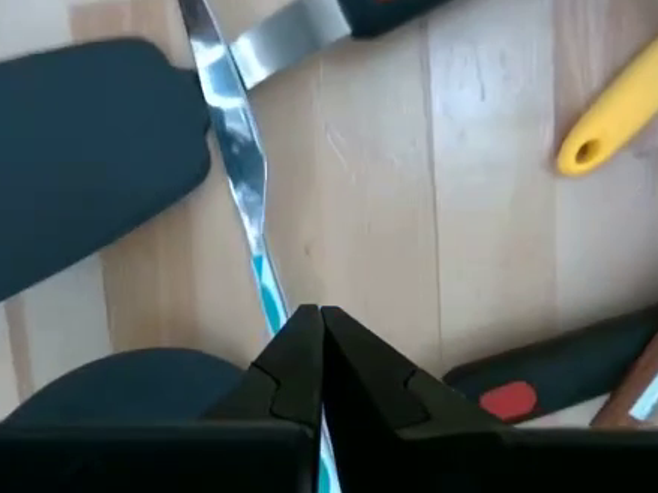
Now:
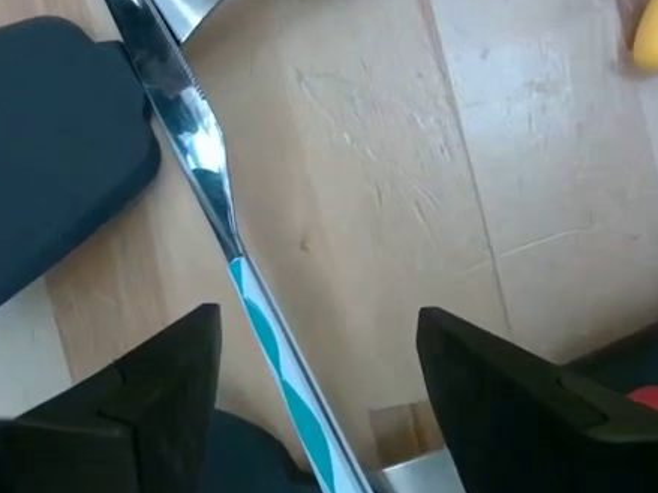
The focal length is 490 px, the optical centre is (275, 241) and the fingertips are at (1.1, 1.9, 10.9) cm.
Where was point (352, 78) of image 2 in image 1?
[366, 137]
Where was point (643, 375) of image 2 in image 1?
[517, 374]
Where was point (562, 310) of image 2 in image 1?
[478, 324]
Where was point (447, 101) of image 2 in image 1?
[428, 165]
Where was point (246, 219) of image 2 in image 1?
[270, 227]
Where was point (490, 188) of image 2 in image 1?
[446, 232]
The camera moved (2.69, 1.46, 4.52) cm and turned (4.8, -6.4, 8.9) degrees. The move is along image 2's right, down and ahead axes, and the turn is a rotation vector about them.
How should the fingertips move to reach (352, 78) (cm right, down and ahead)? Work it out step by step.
Match in image 1: (366, 137)
Lens distortion: small
With the camera's turn undone = (366, 137) rotated by (-4.8, 6.4, -8.9) degrees = (408, 160)
Parallax in y = 160 − 78 = 82 px
Pixels from centre = 160 − 241 = -81 px
Depth = (focal length × move down − pixels from centre × move ahead) / parallax = (490 × 1.46 − (-81) × 4.52) / 82 = (715.4 − (-366.12)) / 82 = 1081.52 / 82 = 13.2 cm
Right of the camera = (x − centre x) × depth / focal length = (352 − 275) × 13.2 / 490 = 2.1 cm
Down from the camera = (y − centre y) × depth / focal length = (78 − 241) × 13.2 / 490 = -4.4 cm
From the fingertips = (right, down, depth) − fingertips = (2.1, -4.4, 13.2) − (1.1, 1.9, 10.9) = (1.0, -6.3, 2.3) cm
Between the fingers? no
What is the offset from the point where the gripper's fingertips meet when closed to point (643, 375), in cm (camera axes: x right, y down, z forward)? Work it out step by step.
Match in image 1: (517, 374)
Lens distortion: small
With the camera's turn undone = (517, 374) rotated by (-4.8, 6.4, -8.9) degrees = (620, 382)
Parallax in x = 620 − 643 = -23 px
Pixels from centre = 620 − 275 = 345 px
Depth = (focal length × move right − pixels from centre × move ahead) / parallax = (490 × 2.69 − 345 × 4.52) / (-23) = (1318.1 − 1559.4) / (-23) = -241.3 / (-23) = 10.5 cm
Right of the camera = (x − centre x) × depth / focal length = (643 − 275) × 10.5 / 490 = 7.9 cm
Down from the camera = (y − centre y) × depth / focal length = (375 − 241) × 10.5 / 490 = 2.9 cm
From the fingertips = (right, down, depth) − fingertips = (7.9, 2.9, 10.5) − (1.1, 1.9, 10.9) = (6.8, 1.0, -0.4) cm
Between the fingers? no
